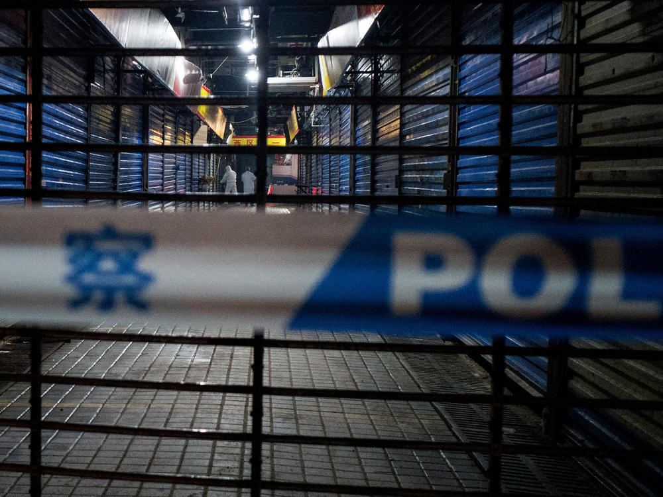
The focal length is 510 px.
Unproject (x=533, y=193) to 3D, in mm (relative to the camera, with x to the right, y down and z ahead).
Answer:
(2105, -570, 5355)

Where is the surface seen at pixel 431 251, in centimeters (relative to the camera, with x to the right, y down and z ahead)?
(44, 1, 223)

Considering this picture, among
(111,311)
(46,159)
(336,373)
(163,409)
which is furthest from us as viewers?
(46,159)

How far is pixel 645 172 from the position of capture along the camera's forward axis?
3.60m

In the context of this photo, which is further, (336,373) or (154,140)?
(154,140)

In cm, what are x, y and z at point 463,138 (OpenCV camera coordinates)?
(181, -152, 707)

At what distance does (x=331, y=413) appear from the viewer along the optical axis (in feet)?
16.7

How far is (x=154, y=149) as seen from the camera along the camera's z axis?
8.31ft

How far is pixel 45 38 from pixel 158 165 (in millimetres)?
7429

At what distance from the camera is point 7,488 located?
3625mm

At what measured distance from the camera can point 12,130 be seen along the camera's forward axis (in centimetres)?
689

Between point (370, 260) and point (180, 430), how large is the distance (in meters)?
1.34

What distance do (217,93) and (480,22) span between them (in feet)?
68.5

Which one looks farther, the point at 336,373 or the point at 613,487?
the point at 336,373

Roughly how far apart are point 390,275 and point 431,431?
3076 millimetres

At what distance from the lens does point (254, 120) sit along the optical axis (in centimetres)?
3500

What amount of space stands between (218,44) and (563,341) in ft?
56.5

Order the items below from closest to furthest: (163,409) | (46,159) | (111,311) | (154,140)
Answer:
(111,311) < (163,409) < (46,159) < (154,140)

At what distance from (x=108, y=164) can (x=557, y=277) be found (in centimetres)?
1040

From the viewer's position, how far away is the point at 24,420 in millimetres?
2676

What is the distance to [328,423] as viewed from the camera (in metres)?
4.86

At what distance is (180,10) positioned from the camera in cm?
1359

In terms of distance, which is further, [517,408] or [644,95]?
[517,408]
